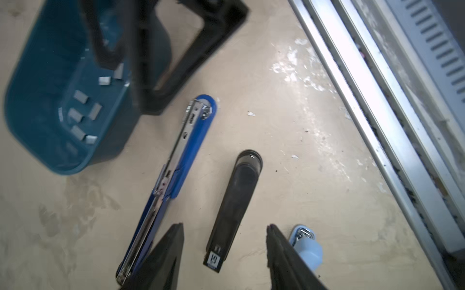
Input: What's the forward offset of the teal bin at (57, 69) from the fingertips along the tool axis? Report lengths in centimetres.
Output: Only counting the approach direction, the teal bin is forward of the fingertip plane by 21.7 centimeters.
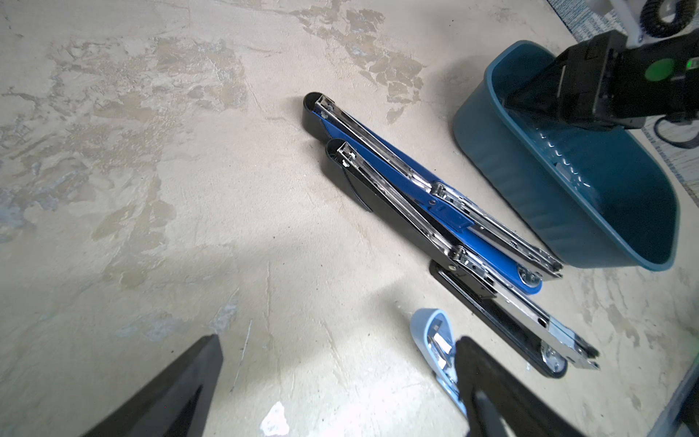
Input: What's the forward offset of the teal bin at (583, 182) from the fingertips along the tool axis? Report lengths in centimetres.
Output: Only counting the approach direction, the teal bin is forward of the fingertip plane by 24.7 centimeters.
